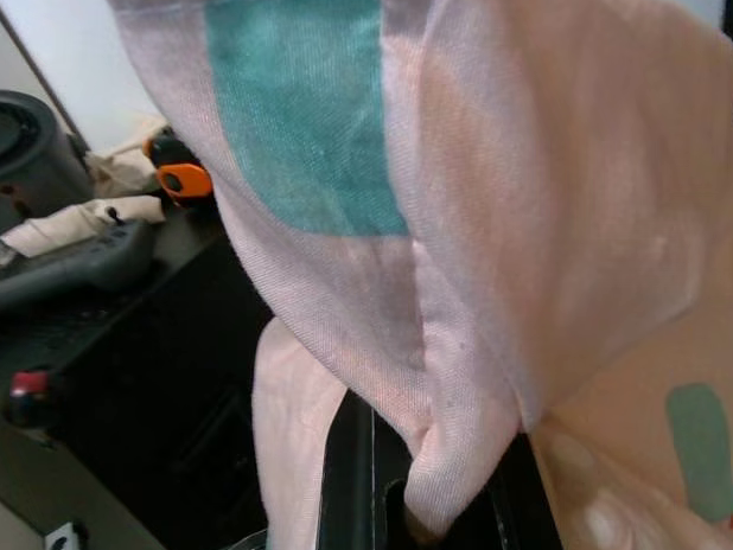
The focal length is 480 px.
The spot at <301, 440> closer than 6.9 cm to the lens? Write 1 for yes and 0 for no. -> 0
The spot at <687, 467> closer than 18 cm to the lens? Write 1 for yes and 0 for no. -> 1
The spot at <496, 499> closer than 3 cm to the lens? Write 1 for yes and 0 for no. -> 0
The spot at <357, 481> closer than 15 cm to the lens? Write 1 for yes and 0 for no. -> 1
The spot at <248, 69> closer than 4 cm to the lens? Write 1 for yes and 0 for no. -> 0
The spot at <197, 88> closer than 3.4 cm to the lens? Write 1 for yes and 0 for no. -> 0
